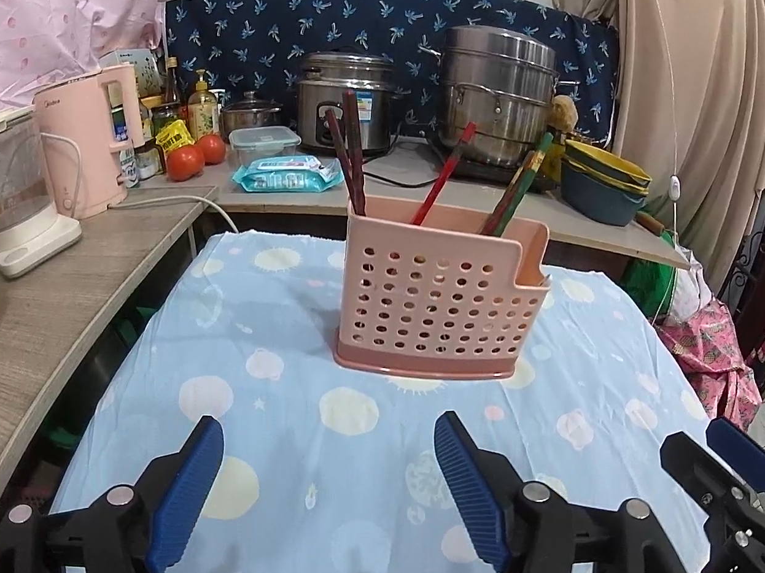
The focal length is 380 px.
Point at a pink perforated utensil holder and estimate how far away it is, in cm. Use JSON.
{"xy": [436, 305], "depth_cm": 30.2}
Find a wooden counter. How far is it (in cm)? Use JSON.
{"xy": [37, 319], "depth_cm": 32.0}
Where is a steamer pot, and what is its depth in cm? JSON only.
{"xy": [498, 98], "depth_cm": 63.3}
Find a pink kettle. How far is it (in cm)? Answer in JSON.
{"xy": [92, 141], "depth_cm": 47.6}
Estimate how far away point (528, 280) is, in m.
0.328
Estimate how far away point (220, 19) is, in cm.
85.6
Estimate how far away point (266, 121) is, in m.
0.958
